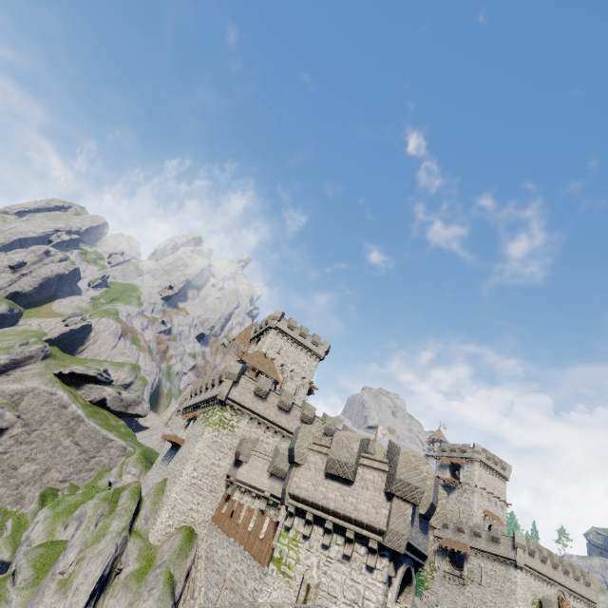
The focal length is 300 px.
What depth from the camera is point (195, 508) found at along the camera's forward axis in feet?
84.2

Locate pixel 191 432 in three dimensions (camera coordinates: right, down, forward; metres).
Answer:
(-12.14, 13.88, 32.78)

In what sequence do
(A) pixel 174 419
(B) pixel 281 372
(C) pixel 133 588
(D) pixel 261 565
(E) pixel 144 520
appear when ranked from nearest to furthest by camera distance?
(D) pixel 261 565
(C) pixel 133 588
(E) pixel 144 520
(B) pixel 281 372
(A) pixel 174 419

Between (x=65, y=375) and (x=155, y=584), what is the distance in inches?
2064

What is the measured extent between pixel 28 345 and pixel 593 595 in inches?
4490

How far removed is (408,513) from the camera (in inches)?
485

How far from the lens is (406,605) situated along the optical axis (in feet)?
44.3

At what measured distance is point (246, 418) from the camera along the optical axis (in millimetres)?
30391

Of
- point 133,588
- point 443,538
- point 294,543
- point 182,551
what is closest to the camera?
point 294,543

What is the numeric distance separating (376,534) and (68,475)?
2279 inches

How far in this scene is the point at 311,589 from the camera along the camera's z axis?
1208cm

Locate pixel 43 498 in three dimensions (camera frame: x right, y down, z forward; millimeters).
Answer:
(-36564, 27240, 42625)

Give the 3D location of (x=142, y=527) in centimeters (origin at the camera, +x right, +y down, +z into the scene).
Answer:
(-1300, 1796, 2441)

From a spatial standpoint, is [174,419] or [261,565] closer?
[261,565]

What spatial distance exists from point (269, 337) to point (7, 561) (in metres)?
39.7

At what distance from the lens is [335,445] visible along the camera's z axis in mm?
14586

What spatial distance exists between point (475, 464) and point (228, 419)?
5830cm

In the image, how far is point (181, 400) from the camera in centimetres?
7844

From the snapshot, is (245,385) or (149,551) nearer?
(149,551)

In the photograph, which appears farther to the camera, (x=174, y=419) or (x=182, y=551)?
(x=174, y=419)

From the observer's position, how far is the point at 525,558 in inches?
1754

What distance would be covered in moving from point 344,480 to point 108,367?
7874cm

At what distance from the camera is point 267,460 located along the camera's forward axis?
85.8 feet
